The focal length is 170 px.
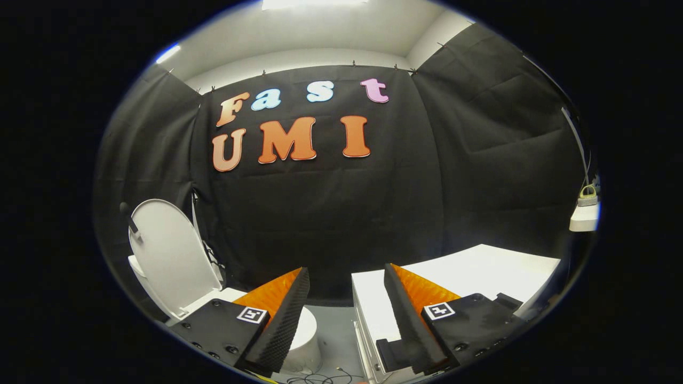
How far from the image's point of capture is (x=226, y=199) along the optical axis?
3.749ft

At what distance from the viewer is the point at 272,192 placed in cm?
112.9

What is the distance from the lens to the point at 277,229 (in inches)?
45.62

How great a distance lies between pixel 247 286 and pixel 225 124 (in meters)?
1.67

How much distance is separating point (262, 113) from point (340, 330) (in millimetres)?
1918

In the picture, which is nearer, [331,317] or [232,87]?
[331,317]

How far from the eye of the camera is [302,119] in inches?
43.95

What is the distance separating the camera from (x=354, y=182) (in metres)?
1.14

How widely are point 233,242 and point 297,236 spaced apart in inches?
23.48

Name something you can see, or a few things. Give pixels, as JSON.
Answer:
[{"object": "white counter", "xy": [480, 266]}, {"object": "toilet lid", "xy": [168, 256]}]

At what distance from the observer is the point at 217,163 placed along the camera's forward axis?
43.80 inches

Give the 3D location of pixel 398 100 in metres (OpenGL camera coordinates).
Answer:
(0.418, 0.913, -1.158)

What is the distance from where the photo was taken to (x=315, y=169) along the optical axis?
1.12m

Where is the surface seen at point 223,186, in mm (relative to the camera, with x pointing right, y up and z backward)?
(-971, 110, -1133)

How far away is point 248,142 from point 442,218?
1563 millimetres

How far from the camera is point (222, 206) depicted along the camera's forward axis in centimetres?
115.1
